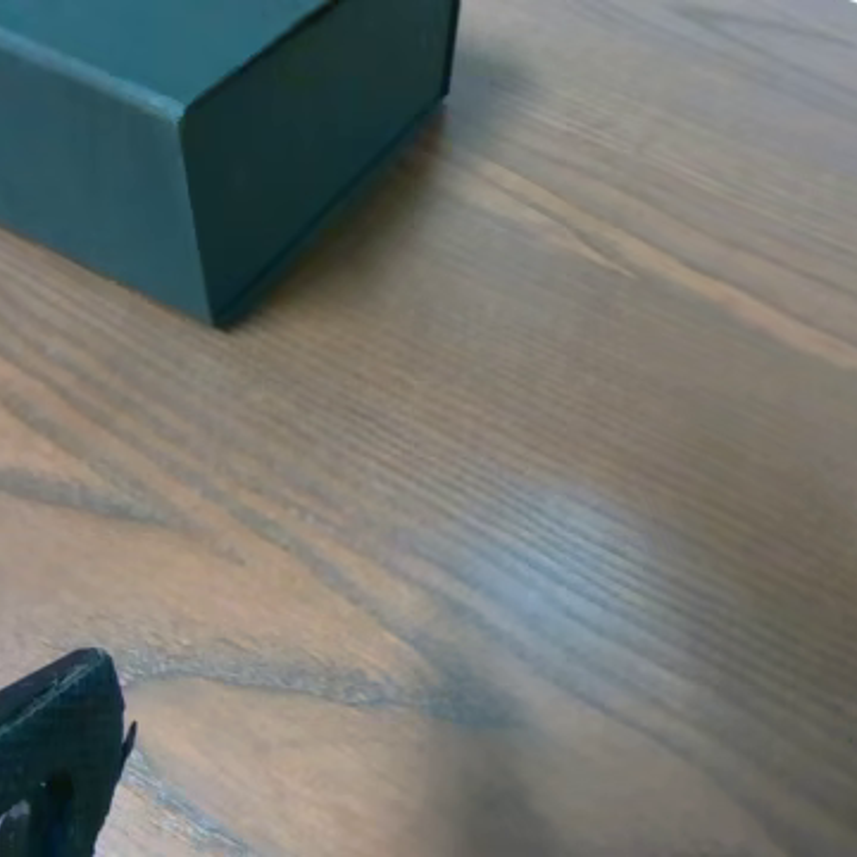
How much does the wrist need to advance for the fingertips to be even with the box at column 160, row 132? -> 14.6 cm
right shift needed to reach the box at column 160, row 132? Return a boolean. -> false
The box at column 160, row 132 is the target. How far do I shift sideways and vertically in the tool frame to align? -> 8.7 cm to the left / 5.7 cm up
